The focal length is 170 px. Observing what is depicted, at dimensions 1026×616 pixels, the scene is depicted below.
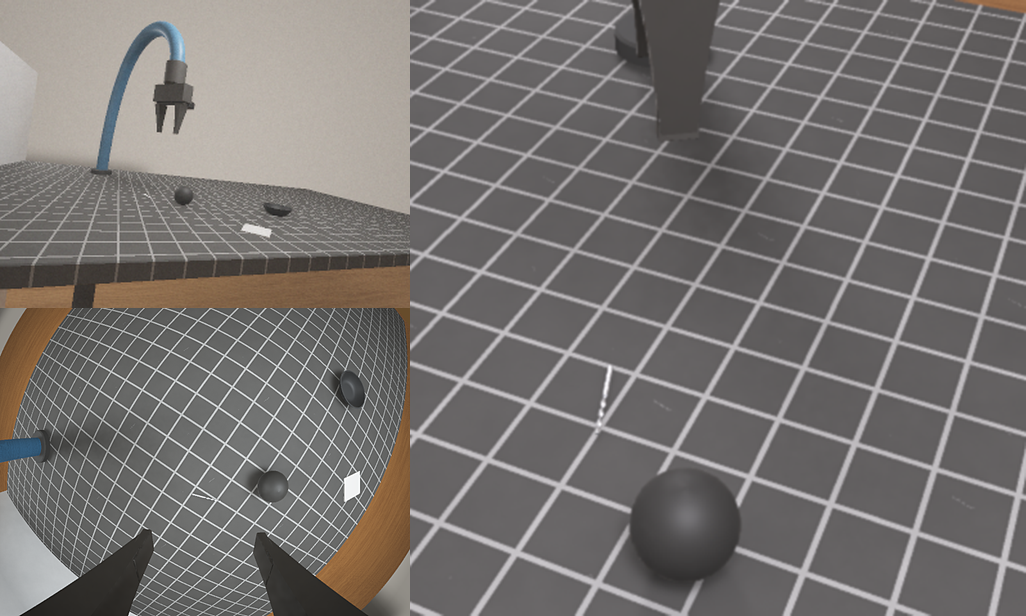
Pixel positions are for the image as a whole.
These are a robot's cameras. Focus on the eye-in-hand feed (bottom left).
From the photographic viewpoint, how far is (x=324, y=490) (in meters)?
0.31

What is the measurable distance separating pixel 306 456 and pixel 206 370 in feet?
0.84

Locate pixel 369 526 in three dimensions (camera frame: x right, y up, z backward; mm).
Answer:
(1845, -720, -1148)

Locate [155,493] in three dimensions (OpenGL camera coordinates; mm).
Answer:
(-99, -62, -318)

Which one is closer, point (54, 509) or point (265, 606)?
point (54, 509)

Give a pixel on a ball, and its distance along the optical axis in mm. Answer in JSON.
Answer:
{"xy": [273, 486], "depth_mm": 255}

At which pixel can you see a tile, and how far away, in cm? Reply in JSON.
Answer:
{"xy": [352, 486], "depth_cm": 30.1}

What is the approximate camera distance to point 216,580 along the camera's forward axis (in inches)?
13.62

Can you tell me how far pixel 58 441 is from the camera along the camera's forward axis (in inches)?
12.24

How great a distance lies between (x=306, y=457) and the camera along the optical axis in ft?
0.98

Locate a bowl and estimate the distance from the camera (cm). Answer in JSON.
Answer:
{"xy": [352, 389], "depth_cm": 26.9}

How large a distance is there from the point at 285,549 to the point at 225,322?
51.6 cm

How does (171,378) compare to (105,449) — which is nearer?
(171,378)

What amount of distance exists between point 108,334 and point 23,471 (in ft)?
1.65

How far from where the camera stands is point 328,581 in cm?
125.3

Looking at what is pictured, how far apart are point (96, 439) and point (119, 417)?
7.2 cm

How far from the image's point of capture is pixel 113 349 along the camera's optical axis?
279 mm

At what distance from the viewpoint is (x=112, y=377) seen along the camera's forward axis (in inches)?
11.37

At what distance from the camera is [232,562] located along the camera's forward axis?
336 mm

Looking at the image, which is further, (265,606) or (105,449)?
(265,606)
